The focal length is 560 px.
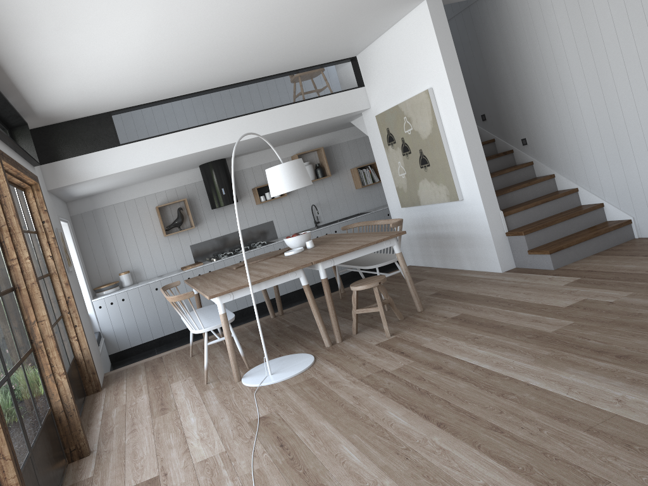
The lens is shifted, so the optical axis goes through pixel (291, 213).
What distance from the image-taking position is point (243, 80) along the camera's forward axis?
6748mm

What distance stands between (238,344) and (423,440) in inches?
94.0

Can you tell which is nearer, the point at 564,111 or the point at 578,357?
the point at 578,357

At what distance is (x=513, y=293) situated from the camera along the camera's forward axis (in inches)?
190

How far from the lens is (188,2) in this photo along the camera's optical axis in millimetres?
3896

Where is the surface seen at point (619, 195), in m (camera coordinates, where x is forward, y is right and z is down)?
(5.53, 3.24, -0.18)

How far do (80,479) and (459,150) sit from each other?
14.5 feet

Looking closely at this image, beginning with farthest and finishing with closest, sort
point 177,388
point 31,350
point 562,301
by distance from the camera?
point 177,388, point 562,301, point 31,350

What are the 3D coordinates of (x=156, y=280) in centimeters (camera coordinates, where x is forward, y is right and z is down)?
(770, -186, 93)

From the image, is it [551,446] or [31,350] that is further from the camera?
[31,350]

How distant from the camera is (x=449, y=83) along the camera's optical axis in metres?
5.58

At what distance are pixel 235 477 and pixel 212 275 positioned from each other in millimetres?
3276

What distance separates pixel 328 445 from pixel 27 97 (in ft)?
13.0

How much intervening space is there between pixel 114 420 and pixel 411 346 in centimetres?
245

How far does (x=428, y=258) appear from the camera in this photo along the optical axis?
6984mm

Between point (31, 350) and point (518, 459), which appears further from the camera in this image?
point (31, 350)

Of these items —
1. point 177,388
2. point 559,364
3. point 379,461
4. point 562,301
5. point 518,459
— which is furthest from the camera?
point 177,388

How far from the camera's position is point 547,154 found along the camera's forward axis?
20.6ft

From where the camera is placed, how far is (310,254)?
5380mm

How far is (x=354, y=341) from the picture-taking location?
4.78 metres

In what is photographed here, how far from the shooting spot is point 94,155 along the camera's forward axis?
6.29 meters

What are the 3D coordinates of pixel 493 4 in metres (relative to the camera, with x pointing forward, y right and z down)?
(6.39, 2.30, -2.39)

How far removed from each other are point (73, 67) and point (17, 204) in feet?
4.39
